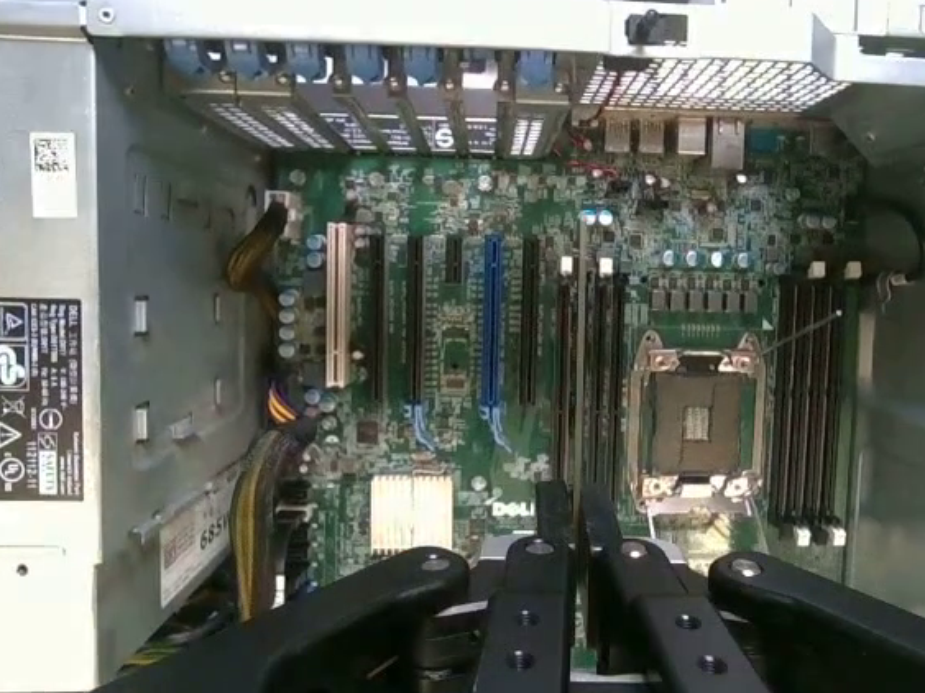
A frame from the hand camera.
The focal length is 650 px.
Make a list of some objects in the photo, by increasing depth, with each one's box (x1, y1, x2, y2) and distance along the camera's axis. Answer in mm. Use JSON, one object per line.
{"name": "white heat sink", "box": [580, 57, 846, 113], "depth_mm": 242}
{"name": "black cable bundle", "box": [230, 419, 315, 621], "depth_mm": 272}
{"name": "black cable bundle", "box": [225, 200, 288, 315], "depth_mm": 285}
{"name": "black memory slot", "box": [444, 235, 463, 284], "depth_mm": 344}
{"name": "black memory slot", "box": [368, 235, 389, 402], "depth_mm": 346}
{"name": "black memory slot", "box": [406, 236, 426, 404], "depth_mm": 347}
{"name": "black memory slot", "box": [519, 238, 541, 406], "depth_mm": 349}
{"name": "blue expansion slot", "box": [480, 235, 504, 409], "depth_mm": 349}
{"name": "black memory slot", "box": [552, 278, 573, 481], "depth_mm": 353}
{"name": "green motherboard", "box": [273, 128, 863, 583], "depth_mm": 354}
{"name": "white heat sink", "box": [370, 475, 453, 553], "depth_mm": 355}
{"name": "black memory slot", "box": [585, 278, 611, 484], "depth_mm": 355}
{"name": "black memory slot", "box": [605, 276, 626, 501], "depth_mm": 355}
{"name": "black memory slot", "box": [790, 284, 815, 521], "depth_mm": 357}
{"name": "black memory slot", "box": [802, 284, 833, 524], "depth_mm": 358}
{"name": "black memory slot", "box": [821, 287, 846, 521], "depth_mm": 361}
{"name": "black memory slot", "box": [767, 279, 795, 524], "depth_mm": 366}

